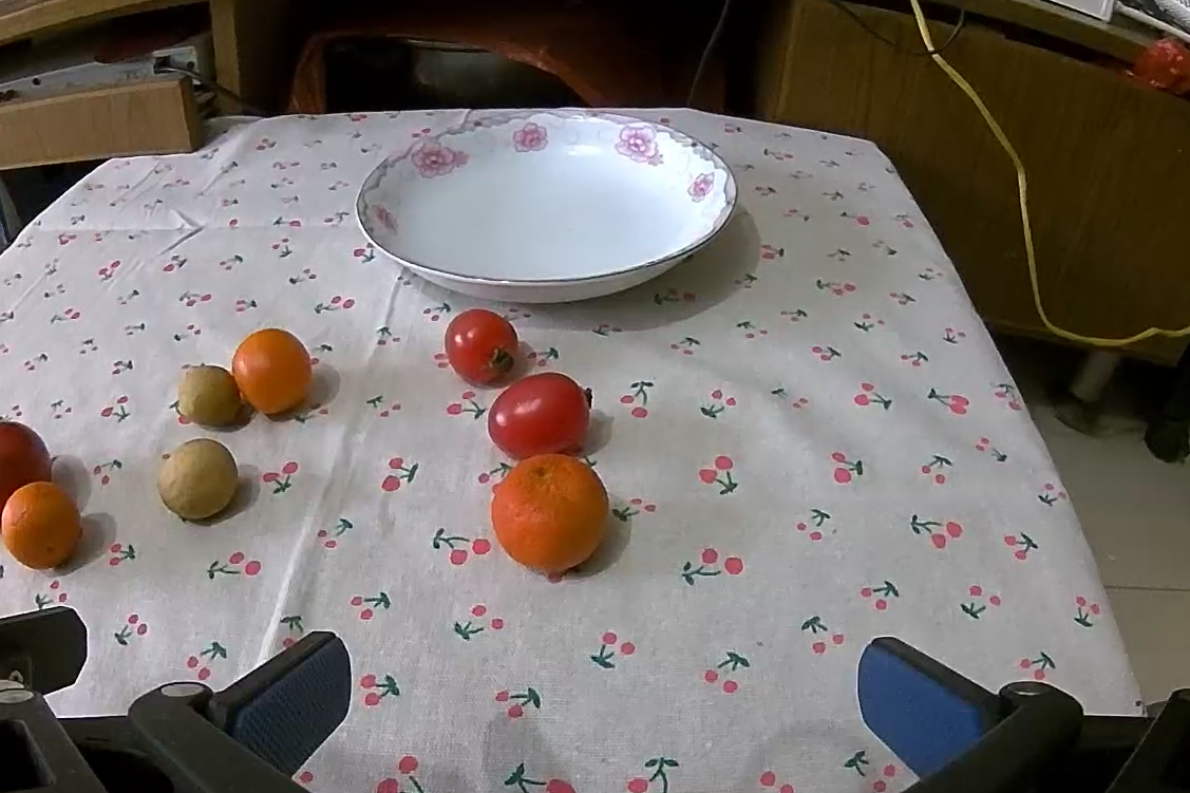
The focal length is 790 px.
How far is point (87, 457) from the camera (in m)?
0.265
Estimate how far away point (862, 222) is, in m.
0.403
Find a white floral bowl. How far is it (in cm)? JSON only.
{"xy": [545, 206], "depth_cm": 39.1}
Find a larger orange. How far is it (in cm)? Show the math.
Location: (551, 502)
Endpoints: (508, 554), (592, 470)
Apparent size = √((592 − 508)² + (554 − 470)²) = 119 px
Actual size ≈ 3.5 cm
Distance = focal length × actual size ÷ apparent size = 790 × 3.5 ÷ 119 = 23.2 cm
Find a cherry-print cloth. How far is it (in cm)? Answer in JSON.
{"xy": [820, 458], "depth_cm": 27.5}
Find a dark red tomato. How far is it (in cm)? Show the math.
Location: (540, 416)
Endpoints: (488, 423), (589, 406)
Apparent size = √((589 − 488)² + (423 − 406)²) = 102 px
Actual size ≈ 3.5 cm
Distance = focal length × actual size ÷ apparent size = 790 × 3.5 ÷ 102 = 27.1 cm
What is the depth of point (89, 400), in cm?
29.0
